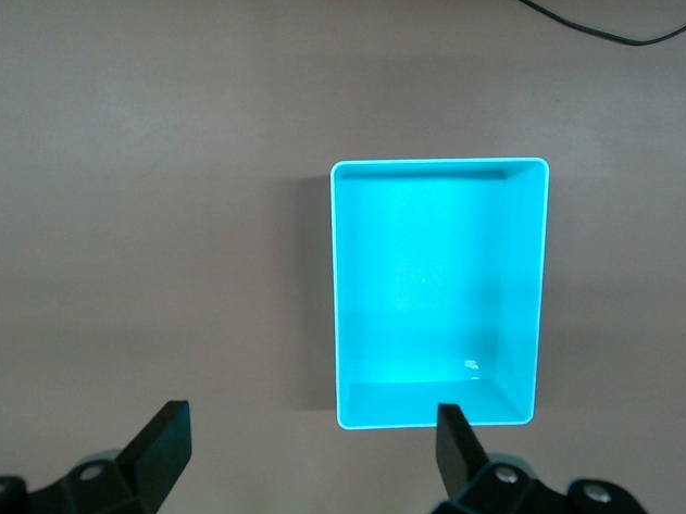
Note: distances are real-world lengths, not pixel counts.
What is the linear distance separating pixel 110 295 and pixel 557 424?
2.128 ft

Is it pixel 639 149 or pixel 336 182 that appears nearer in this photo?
pixel 336 182

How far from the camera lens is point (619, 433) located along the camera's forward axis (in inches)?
23.45

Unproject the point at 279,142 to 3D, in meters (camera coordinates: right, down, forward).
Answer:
(-0.080, -0.144, 0.533)

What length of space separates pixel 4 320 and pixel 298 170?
1.475 ft

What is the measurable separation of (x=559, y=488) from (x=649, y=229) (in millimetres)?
391

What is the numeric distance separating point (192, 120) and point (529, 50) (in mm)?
428

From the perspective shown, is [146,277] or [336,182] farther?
[146,277]

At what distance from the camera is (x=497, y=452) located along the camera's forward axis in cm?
60.3

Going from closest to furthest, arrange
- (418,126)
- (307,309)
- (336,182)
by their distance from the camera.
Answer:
(336,182)
(418,126)
(307,309)

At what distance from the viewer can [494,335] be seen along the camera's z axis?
1.873ft

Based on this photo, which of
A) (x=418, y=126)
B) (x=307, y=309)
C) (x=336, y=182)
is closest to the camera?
(x=336, y=182)

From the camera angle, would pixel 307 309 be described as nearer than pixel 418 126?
No

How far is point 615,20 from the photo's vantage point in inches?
20.08

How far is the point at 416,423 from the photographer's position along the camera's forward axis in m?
0.501

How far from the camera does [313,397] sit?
1.931 feet

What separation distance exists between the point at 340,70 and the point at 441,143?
156 mm

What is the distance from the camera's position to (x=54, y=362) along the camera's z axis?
0.579 m

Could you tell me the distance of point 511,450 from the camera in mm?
602

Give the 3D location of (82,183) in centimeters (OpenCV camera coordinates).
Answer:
(-33.7, -9.6, 54.1)

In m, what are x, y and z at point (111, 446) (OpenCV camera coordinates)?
(-0.333, 0.272, 0.599)

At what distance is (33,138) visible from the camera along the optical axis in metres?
0.532

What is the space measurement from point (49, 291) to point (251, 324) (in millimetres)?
275
